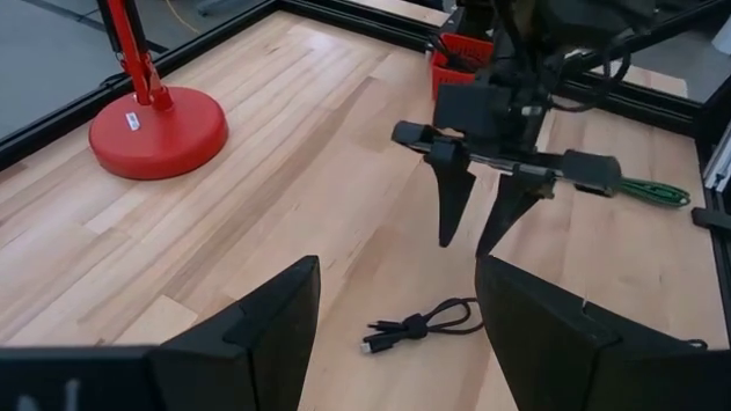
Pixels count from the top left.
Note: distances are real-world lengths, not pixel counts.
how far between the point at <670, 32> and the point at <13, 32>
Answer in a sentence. The direct distance between the point at <670, 32> and the point at <13, 32> works out to 3183 mm.
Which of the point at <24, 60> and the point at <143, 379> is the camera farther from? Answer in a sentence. Between the point at <24, 60> and the point at <143, 379>, the object deeper in the scene is the point at <24, 60>.
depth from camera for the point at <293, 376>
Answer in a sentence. From the look of it, the point at <293, 376> is 80 mm from the camera.
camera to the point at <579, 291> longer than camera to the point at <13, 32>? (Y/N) N.
